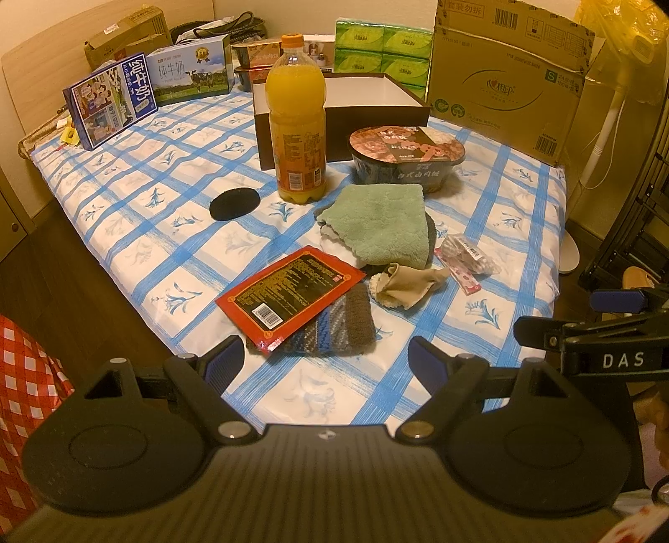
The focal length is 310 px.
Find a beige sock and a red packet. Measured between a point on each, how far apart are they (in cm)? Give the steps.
Beige sock: at (400, 285), depth ≈ 36.0 cm
Red packet: at (277, 300), depth ≈ 36.1 cm
Difference in the image plane ≈ 14.6 cm
Depth difference = 36.1 - 36.0 = 0.1 cm
Straight-line distance = sqrt(difference in the image plane^2 + depth difference^2) = sqrt(14.6^2 + 0.1^2) = 14.6 cm
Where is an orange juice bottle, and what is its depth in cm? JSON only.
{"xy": [296, 83], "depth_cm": 37.0}
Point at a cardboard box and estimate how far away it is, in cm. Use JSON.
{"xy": [509, 64], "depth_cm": 53.5}
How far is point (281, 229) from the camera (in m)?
0.476
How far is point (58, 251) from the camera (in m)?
1.111
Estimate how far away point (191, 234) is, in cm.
46.4
